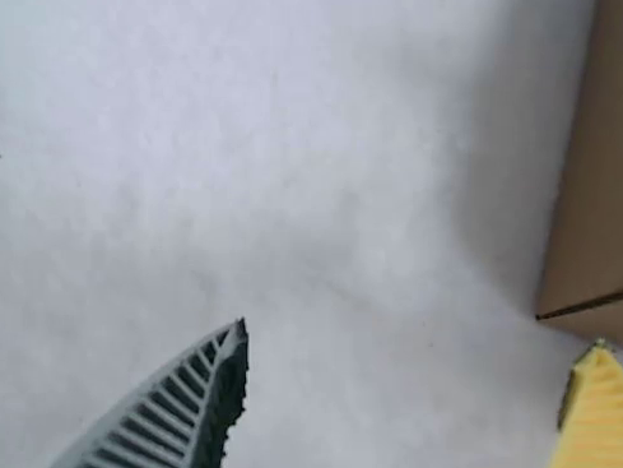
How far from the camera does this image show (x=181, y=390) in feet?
0.335

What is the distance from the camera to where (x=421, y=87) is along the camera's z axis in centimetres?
21.4

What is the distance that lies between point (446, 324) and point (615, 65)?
10.0 cm

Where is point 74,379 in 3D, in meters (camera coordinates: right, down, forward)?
(-0.072, 0.044, 0.171)

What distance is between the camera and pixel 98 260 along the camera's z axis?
0.603ft

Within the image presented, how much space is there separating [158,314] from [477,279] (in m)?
0.104

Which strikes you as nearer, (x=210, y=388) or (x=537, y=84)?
(x=210, y=388)

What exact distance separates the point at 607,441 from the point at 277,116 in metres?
0.147

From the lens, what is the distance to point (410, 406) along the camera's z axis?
17.6cm

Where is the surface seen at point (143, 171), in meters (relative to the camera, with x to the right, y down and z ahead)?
(-0.057, -0.021, 0.195)

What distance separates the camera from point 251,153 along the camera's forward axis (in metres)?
0.200

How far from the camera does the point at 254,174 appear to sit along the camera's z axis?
198 millimetres

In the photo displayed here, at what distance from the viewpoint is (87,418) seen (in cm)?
16.8

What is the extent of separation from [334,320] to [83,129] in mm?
108

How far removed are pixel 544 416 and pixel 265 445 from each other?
86mm

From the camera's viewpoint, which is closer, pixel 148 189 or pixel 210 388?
pixel 210 388

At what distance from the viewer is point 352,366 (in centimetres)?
17.8

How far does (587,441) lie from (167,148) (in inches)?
6.05

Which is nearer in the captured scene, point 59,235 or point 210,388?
point 210,388

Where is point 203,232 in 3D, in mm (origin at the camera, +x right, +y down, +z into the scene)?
(-36, 0, 189)

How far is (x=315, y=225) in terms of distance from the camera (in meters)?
0.193
